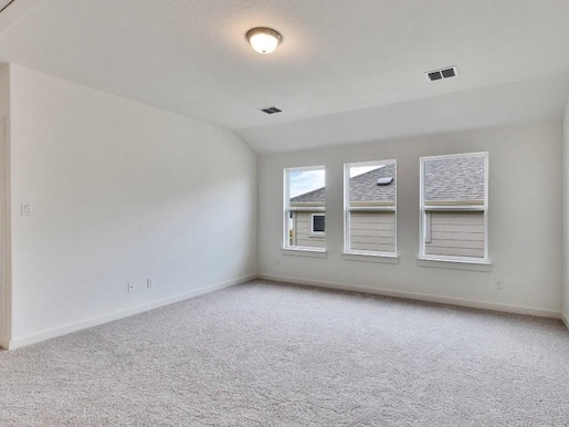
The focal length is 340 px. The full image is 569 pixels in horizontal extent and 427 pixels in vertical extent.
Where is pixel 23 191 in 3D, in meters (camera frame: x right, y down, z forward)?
(-2.47, -0.20, 3.35)

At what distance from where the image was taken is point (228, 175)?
18.6 feet

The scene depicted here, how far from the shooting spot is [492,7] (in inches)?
84.9

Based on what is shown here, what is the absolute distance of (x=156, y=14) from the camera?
2.39 meters

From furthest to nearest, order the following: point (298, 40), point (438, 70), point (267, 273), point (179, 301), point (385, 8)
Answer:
point (267, 273)
point (179, 301)
point (438, 70)
point (298, 40)
point (385, 8)

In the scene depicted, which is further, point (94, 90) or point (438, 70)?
point (94, 90)

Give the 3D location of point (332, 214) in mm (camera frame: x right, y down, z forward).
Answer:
(803, 9, 5552)

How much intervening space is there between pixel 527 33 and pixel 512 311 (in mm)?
3197

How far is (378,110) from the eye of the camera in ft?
14.2

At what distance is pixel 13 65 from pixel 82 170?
3.58 feet

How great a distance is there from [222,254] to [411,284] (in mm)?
2979

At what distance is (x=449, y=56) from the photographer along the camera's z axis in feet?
9.42

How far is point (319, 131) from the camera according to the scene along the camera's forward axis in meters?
5.13

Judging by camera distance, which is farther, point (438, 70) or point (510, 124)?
point (510, 124)

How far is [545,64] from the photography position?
296 cm

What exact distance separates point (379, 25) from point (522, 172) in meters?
2.87

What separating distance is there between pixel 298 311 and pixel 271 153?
3.01 m

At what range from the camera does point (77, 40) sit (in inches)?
110

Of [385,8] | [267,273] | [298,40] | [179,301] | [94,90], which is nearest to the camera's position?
[385,8]

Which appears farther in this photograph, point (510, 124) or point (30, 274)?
point (510, 124)

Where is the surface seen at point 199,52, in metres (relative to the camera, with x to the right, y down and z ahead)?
(-0.72, -1.38, 2.93)

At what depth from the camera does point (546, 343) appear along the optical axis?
3062 millimetres

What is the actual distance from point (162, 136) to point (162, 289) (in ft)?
6.73
